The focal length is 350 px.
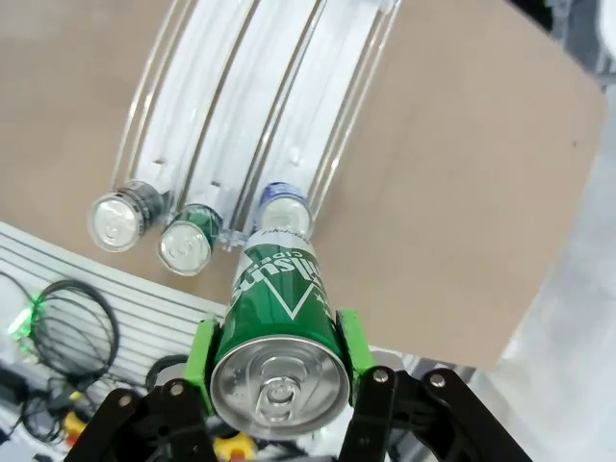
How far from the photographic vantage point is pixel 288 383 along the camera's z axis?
11.0cm

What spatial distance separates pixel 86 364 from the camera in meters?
0.641

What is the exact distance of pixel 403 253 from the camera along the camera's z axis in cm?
49.4

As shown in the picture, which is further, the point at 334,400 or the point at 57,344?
the point at 57,344

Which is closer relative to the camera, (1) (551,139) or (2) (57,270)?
(1) (551,139)

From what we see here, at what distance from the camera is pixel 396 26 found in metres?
0.393

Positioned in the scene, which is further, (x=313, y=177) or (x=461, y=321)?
(x=461, y=321)

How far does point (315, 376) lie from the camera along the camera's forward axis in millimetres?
112

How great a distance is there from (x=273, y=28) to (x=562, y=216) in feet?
1.852

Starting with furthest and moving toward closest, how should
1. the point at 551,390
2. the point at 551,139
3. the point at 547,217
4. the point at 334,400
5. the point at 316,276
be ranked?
the point at 551,390 → the point at 547,217 → the point at 551,139 → the point at 316,276 → the point at 334,400

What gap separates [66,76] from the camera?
1.163 feet

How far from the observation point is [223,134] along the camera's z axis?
1.331ft

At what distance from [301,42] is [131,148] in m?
0.253

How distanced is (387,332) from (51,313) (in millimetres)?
670

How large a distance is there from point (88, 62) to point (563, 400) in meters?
1.949

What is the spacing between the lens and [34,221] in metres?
0.407

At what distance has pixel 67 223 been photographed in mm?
417

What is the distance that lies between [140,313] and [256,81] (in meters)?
0.492

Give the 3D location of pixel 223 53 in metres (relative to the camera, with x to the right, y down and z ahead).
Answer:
(-0.103, -0.226, 0.375)

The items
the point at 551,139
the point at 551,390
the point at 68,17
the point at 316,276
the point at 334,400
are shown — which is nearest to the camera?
the point at 334,400

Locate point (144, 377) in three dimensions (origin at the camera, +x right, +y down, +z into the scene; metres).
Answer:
(-0.361, 0.305, 0.672)

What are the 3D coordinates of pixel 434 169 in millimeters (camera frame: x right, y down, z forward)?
(176, -97, 461)

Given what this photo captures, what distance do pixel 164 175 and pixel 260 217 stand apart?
0.525 feet
